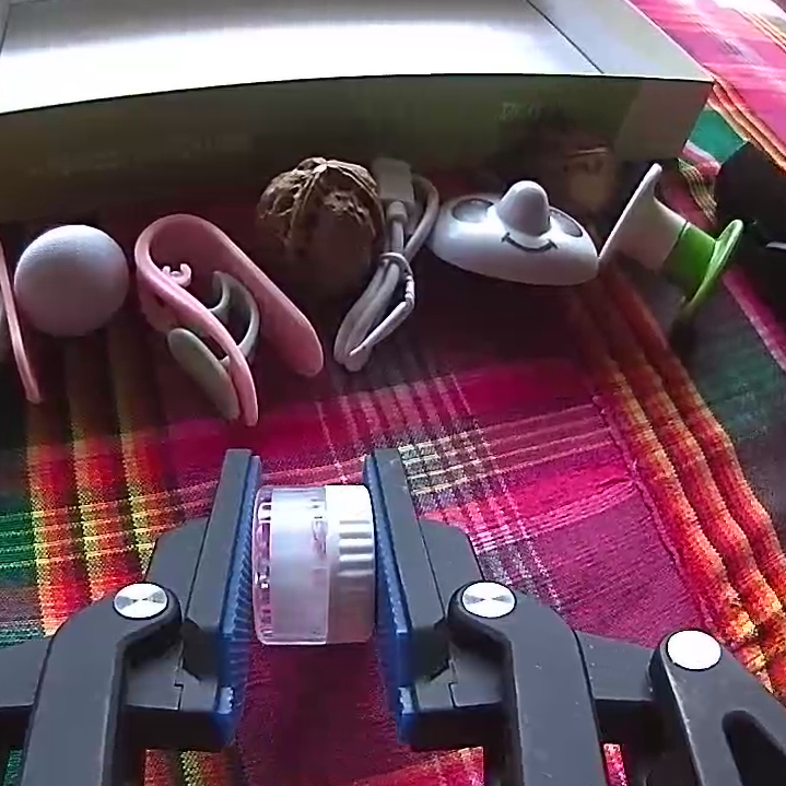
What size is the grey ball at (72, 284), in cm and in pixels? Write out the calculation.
Actual size ≈ 2.4 cm
Edges: (72, 224), (72, 337)
Size in the image = 337 − 224 = 113 px
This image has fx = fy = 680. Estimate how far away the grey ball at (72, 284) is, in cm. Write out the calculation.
Depth = focal length × actual size ÷ size in the image = 680 × 2.4 ÷ 113 = 14.4 cm
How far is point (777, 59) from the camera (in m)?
0.31
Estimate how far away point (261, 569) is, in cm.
9.4
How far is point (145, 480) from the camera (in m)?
0.13
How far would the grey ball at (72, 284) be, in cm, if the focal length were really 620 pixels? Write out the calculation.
Depth = focal length × actual size ÷ size in the image = 620 × 2.4 ÷ 113 = 13.2 cm
